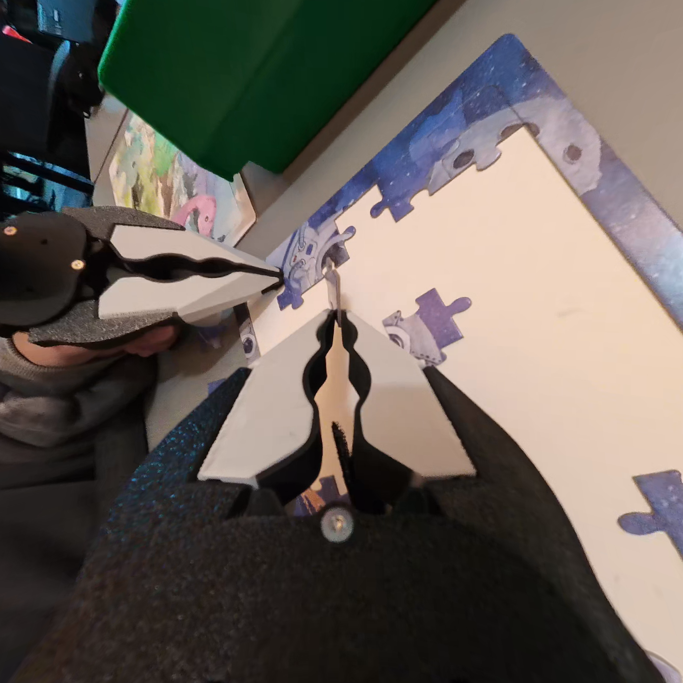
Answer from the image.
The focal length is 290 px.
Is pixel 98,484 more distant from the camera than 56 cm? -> no
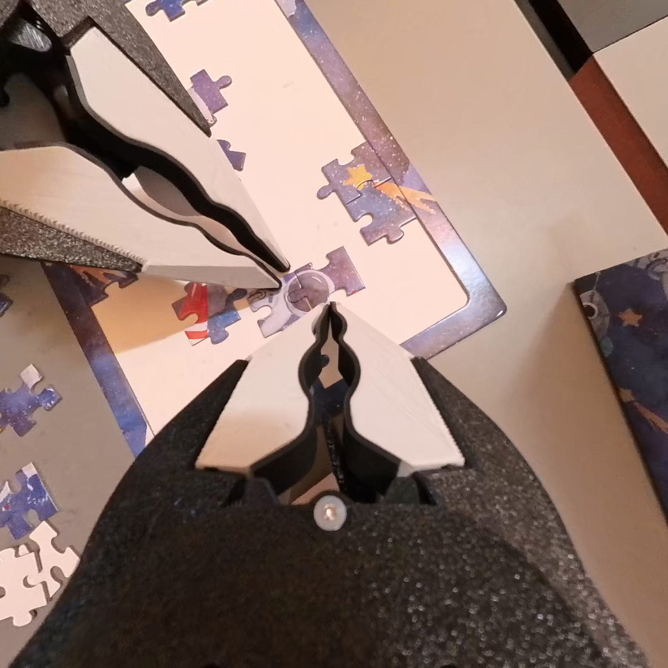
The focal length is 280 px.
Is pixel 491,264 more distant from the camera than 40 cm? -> no
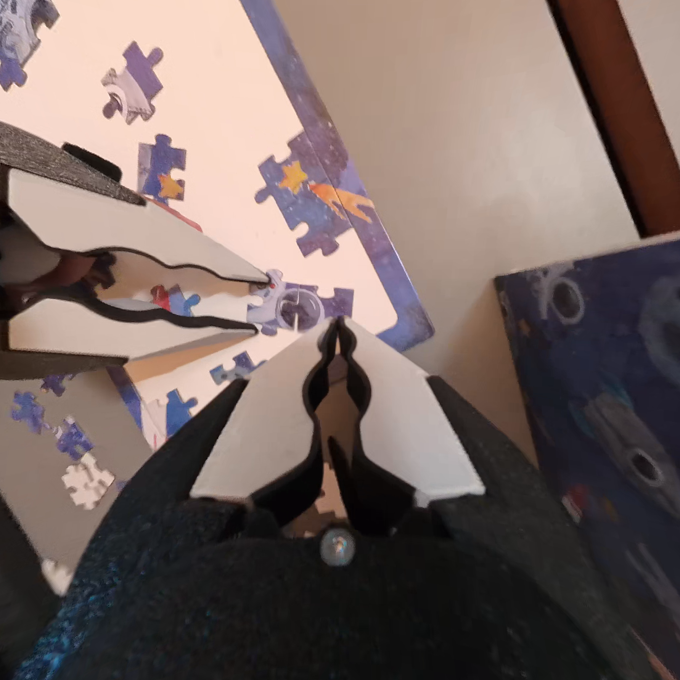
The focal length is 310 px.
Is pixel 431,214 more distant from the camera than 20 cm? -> no
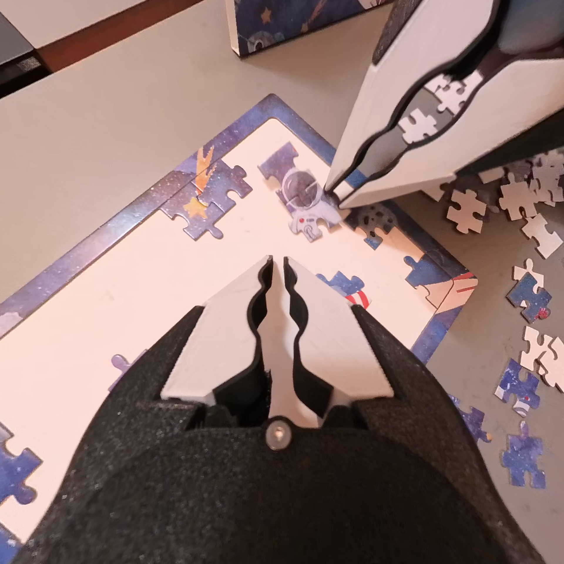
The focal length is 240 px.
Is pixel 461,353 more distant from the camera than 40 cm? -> no
